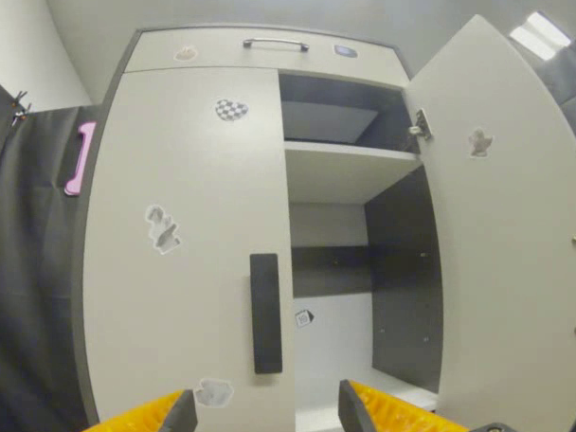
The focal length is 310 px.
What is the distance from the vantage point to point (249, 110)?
44.2cm

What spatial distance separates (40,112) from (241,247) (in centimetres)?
123.7

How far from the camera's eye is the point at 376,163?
532mm

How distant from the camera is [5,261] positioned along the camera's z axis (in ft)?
2.236

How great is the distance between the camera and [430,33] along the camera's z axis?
137.6cm

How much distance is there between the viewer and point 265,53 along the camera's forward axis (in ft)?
1.638

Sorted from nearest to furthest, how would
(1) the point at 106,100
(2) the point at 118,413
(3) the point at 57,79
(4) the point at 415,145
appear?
(2) the point at 118,413 → (1) the point at 106,100 → (4) the point at 415,145 → (3) the point at 57,79

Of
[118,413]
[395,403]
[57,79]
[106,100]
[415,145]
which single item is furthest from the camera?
[57,79]

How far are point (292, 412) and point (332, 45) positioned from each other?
0.739m

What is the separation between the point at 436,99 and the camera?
1.447 ft

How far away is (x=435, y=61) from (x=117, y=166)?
542 millimetres

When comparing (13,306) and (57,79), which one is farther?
(57,79)

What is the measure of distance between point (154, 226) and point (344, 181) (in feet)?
1.334

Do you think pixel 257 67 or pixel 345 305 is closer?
pixel 257 67

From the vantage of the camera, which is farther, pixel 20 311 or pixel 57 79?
pixel 57 79

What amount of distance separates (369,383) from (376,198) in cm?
49.5

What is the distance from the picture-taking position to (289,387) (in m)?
0.325

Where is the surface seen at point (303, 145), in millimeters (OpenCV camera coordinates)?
(26, -130, 477)

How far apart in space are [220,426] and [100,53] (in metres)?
2.767

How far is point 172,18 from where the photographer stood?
64.80 inches

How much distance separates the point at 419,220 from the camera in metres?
0.545

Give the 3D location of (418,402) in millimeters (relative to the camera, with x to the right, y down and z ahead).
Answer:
(241, 362, 404)

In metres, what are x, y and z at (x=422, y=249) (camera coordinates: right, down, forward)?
(0.255, 0.067, 0.532)
